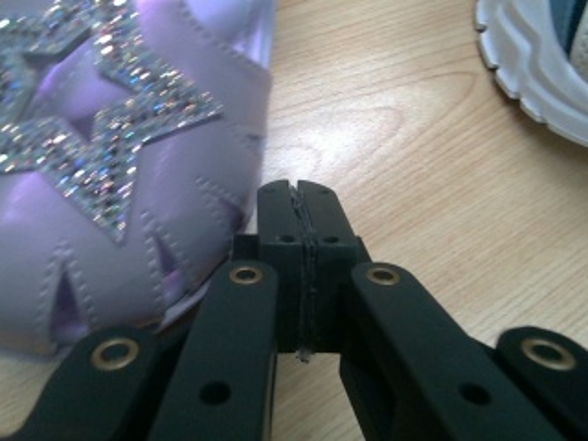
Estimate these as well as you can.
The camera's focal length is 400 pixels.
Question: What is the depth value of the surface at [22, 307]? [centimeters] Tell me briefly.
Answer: The surface at [22, 307] appears at a camera distance of 7.0 centimeters.

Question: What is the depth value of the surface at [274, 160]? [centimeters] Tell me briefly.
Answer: The surface at [274, 160] appears at a camera distance of 12.7 centimeters.

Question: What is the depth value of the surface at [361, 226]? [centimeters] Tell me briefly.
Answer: The surface at [361, 226] appears at a camera distance of 12.8 centimeters.

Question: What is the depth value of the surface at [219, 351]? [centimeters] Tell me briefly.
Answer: The surface at [219, 351] appears at a camera distance of 5.6 centimeters.

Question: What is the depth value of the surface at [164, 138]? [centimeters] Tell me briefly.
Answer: The surface at [164, 138] appears at a camera distance of 8.3 centimeters.

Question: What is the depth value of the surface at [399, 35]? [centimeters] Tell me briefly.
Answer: The surface at [399, 35] appears at a camera distance of 15.7 centimeters.

